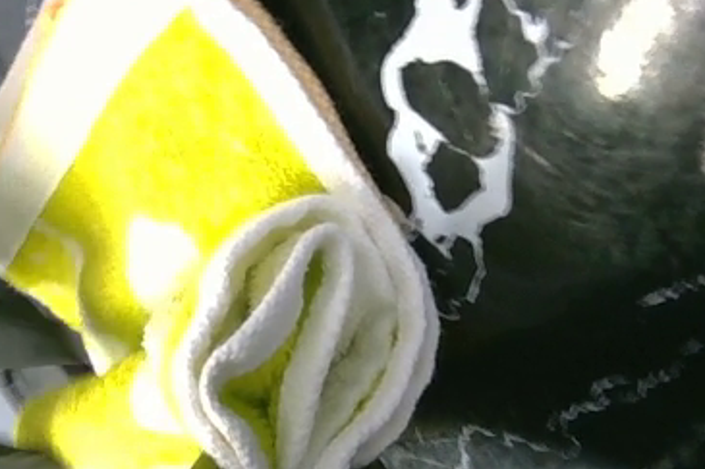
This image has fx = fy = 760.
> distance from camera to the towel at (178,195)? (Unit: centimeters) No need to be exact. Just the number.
14
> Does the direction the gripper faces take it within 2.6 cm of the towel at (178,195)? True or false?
False
